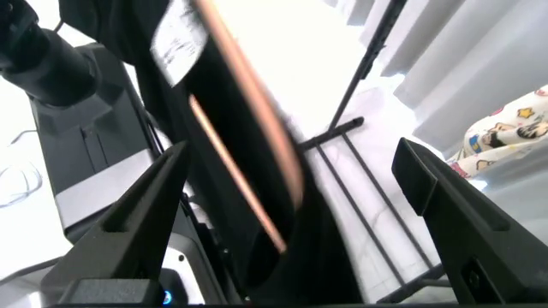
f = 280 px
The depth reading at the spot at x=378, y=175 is 4 ft.
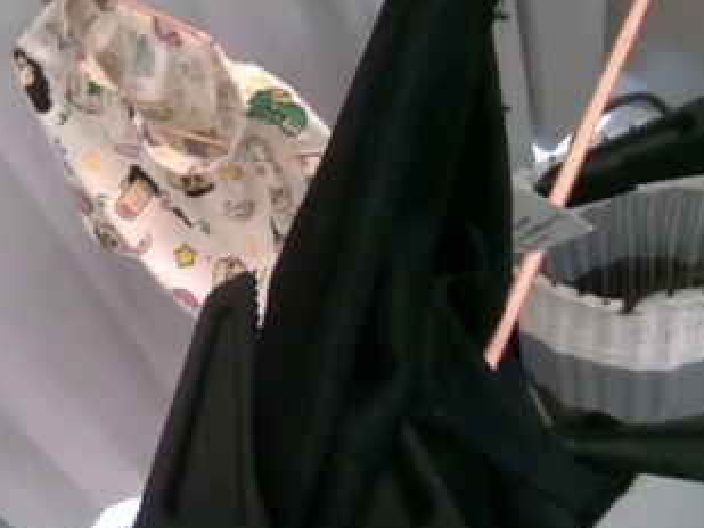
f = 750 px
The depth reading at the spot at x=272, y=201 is 2 ft.
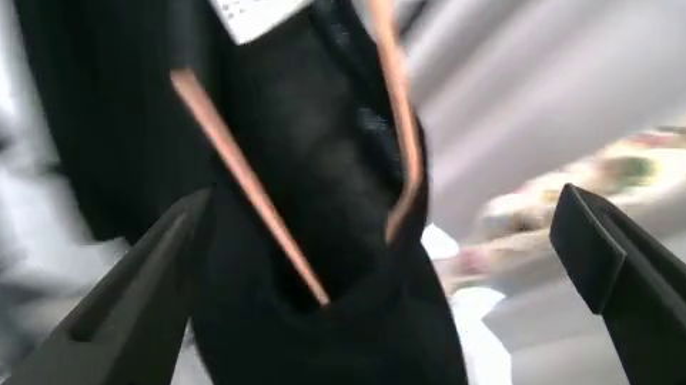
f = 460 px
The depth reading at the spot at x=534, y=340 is 4 ft.
